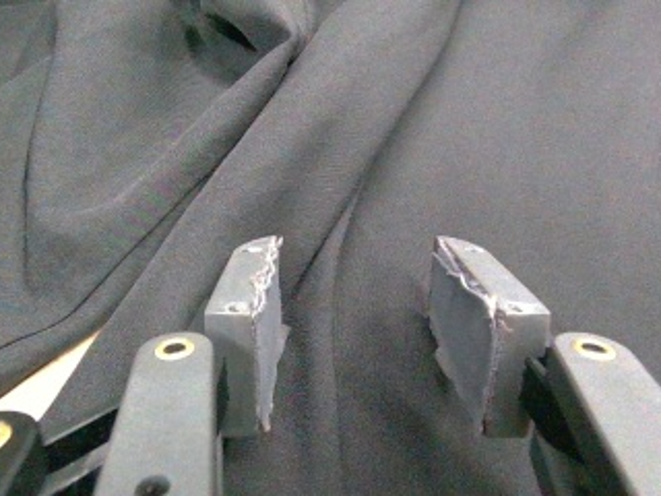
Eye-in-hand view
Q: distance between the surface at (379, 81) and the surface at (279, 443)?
12.1 centimetres or so.

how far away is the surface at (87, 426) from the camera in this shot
It's about 6.2 centimetres away.

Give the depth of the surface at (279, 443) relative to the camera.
Around 11.3 centimetres.

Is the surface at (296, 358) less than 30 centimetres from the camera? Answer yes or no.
Yes

